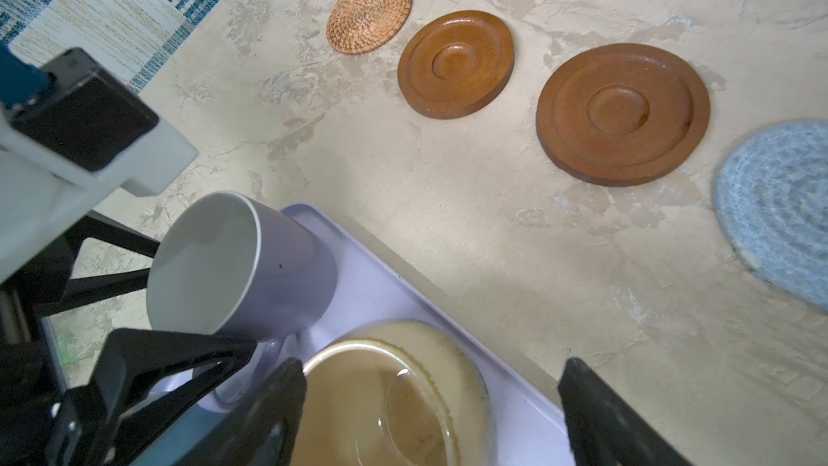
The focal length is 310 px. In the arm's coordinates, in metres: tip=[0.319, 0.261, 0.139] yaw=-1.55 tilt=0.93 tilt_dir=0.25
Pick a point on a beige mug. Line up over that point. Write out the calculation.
Beige mug: at (393, 407)
Spot straight below the gripper: (462, 371)
Error right in the picture ≈ -0.059 m
Error up in the picture ≈ -0.022 m
Picture right, in the arm's axes = (cos(yaw), sin(yaw)) = (cos(-1.55), sin(-1.55)) = (0.021, -1.000)
Picture up, in the arm's axes = (-sin(yaw), cos(yaw)) = (1.000, 0.021)
Move = error right × picture right + error up × picture up = -0.059 × (0.021, -1.000) + (-0.022) × (1.000, 0.021) = (-0.023, 0.059) m
Goal = tip + move = (0.319, 0.261) + (-0.023, 0.059) = (0.296, 0.320) m
Length of the move = √((-0.023)² + 0.059²) = 0.063 m
Lined up before the move (within 0.02 m)? 0.063 ≥ 0.02, so no
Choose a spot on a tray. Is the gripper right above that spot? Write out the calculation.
Tray: at (361, 275)
Spot straight below the gripper: (462, 371)
Error right in the picture ≈ -0.093 m
Error up in the picture ≈ 0.061 m
Picture right, in the arm's axes = (cos(yaw), sin(yaw)) = (cos(-1.55), sin(-1.55)) = (0.021, -1.000)
Picture up, in the arm's axes = (-sin(yaw), cos(yaw)) = (1.000, 0.021)
Move = error right × picture right + error up × picture up = -0.093 × (0.021, -1.000) + 0.061 × (1.000, 0.021) = (0.059, 0.094) m
Goal = tip + move = (0.319, 0.261) + (0.059, 0.094) = (0.378, 0.355) m
Length of the move = √(0.059² + 0.094²) = 0.111 m
Lined up (within 0.02 m)? 0.111 ≥ 0.02, so no
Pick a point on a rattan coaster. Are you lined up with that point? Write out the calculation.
Rattan coaster: at (370, 15)
Spot straight below the gripper: (462, 371)
Error right in the picture ≈ -0.100 m
Error up in the picture ≈ 0.336 m
Picture right, in the arm's axes = (cos(yaw), sin(yaw)) = (cos(-1.55), sin(-1.55)) = (0.021, -1.000)
Picture up, in the arm's axes = (-sin(yaw), cos(yaw)) = (1.000, 0.021)
Move = error right × picture right + error up × picture up = -0.100 × (0.021, -1.000) + 0.336 × (1.000, 0.021) = (0.334, 0.107) m
Goal = tip + move = (0.319, 0.261) + (0.334, 0.107) = (0.653, 0.368) m
Length of the move = √(0.334² + 0.107²) = 0.351 m
Lined up (within 0.02 m)? 0.351 ≥ 0.02, so no
